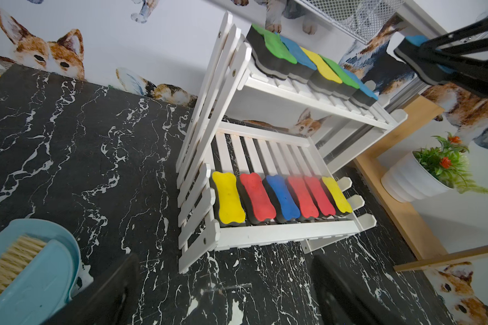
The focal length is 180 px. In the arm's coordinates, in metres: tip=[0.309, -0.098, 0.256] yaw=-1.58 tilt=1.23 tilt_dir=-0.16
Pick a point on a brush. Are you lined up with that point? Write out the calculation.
Brush: at (27, 269)
Going straight down, the gripper lands at: (158, 308)
Gap right in the picture ≈ -0.167 m
Gap up in the picture ≈ 0.030 m
Picture right, in the arm's axes = (cos(yaw), sin(yaw)) = (cos(-1.58), sin(-1.58)) = (-0.009, -1.000)
Picture up, in the arm's axes = (-sin(yaw), cos(yaw)) = (1.000, -0.009)
Move = gap right · picture right + gap up · picture up = -0.167 · (-0.009, -1.000) + 0.030 · (1.000, -0.009) = (0.032, 0.167) m
Goal = tip + move = (0.309, -0.098) + (0.032, 0.167) = (0.341, 0.069) m
Length of the move = √(0.032² + 0.167²) = 0.170 m
Lined up (within 0.02 m)? 0.170 ≥ 0.02, so no
